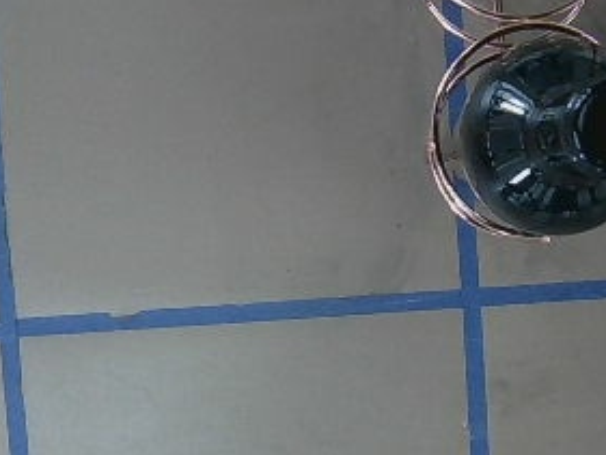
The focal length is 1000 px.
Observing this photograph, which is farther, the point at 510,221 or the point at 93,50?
the point at 93,50

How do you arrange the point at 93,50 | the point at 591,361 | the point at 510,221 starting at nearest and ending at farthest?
the point at 510,221, the point at 591,361, the point at 93,50

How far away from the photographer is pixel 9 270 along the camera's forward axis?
0.541 meters

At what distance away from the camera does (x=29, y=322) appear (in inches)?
21.25

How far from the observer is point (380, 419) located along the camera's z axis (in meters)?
0.516

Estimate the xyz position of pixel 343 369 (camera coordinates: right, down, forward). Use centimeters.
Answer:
(2.1, 7.4, 51.9)

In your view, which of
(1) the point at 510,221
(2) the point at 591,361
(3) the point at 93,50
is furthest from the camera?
(3) the point at 93,50

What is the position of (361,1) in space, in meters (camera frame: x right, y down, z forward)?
(0.030, -0.115, 0.519)

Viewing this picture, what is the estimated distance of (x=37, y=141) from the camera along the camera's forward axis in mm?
539

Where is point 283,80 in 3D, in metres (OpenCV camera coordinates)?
(-0.009, -0.075, 0.524)

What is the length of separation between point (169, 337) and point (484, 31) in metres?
0.227

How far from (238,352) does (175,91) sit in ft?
0.453

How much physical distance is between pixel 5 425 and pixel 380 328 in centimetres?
20.5

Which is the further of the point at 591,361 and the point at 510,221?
the point at 591,361

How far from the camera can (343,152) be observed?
52.0 cm

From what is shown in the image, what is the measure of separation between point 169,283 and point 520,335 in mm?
185

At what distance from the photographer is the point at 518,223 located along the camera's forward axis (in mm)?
360

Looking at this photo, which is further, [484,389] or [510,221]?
[484,389]

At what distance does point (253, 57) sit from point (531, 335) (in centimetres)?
20.3

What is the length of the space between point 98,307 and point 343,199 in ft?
0.461

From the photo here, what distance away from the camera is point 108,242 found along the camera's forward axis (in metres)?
0.535

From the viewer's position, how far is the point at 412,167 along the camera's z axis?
1.692 ft

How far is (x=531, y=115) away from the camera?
0.334 metres
